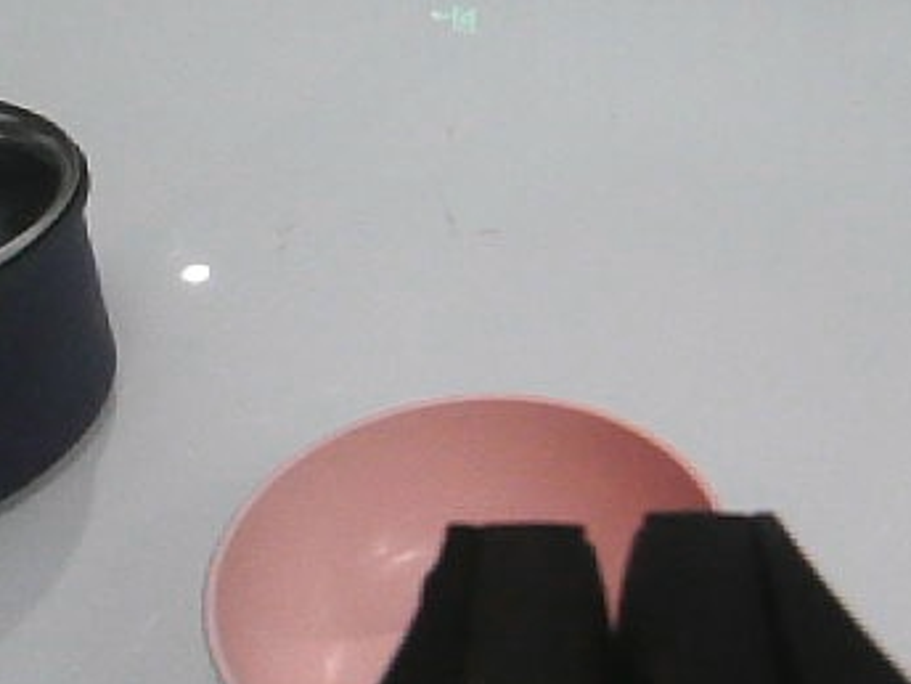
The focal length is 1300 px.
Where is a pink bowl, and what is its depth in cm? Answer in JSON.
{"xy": [321, 563], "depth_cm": 36.0}
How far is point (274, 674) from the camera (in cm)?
33.2
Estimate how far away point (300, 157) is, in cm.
65.7
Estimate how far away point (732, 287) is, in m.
0.550
